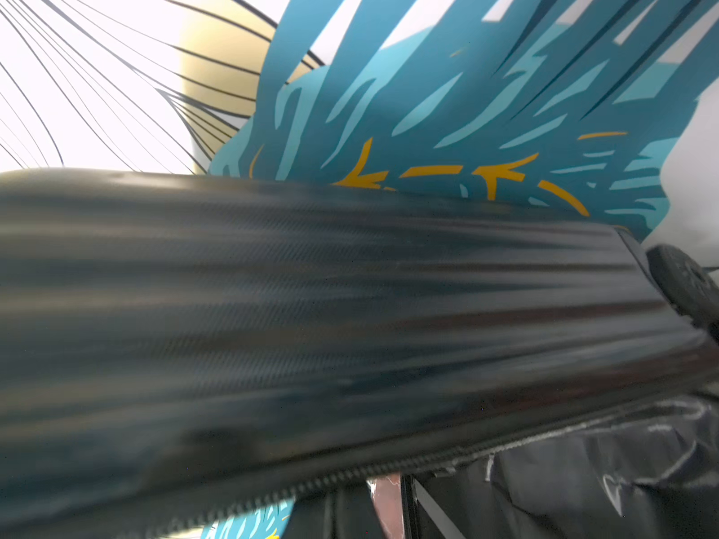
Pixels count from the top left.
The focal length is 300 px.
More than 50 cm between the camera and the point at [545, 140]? no
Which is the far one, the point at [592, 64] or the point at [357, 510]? The point at [592, 64] is the farther one.
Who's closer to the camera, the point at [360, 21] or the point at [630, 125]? The nearer one is the point at [360, 21].
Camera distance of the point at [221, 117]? About 17.2 cm.
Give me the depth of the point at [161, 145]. Looks like 18.9 cm.
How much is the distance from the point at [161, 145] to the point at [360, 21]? Close to 14.5 cm.
